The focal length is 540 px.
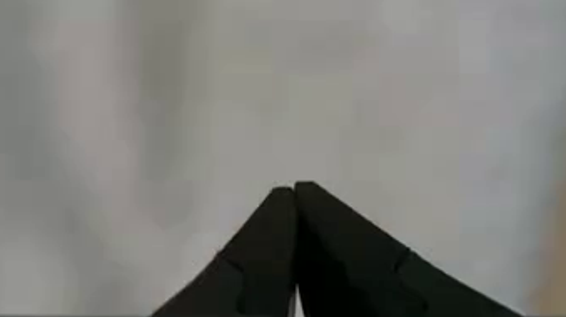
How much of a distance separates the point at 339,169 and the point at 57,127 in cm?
8.5

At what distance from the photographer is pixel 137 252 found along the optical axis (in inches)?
6.14

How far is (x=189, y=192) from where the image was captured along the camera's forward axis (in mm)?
159

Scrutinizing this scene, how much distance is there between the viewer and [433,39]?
0.179m

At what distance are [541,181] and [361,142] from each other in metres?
0.072

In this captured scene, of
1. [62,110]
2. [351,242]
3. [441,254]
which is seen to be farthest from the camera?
[441,254]

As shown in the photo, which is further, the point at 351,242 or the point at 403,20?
the point at 403,20

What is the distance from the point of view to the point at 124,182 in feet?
0.500

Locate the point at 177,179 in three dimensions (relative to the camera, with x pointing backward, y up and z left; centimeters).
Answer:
(-15.7, -0.6, 3.1)

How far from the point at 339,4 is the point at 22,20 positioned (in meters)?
0.093

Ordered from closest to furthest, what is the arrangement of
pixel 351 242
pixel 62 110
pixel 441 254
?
pixel 351 242, pixel 62 110, pixel 441 254

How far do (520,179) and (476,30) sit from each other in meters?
0.054

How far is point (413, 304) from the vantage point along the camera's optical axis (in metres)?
0.062

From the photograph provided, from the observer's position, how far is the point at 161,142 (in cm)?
15.4

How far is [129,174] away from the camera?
15.3cm

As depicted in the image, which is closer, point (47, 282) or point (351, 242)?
point (351, 242)

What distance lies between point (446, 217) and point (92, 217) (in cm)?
11.4

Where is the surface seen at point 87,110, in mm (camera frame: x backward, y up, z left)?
(-147, 13, 55)

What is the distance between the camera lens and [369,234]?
0.263 ft

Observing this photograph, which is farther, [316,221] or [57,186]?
[57,186]

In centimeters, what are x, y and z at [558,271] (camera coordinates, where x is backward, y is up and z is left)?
(-20.4, -4.0, -9.9)

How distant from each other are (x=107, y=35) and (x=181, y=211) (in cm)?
5.4

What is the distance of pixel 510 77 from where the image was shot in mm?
189
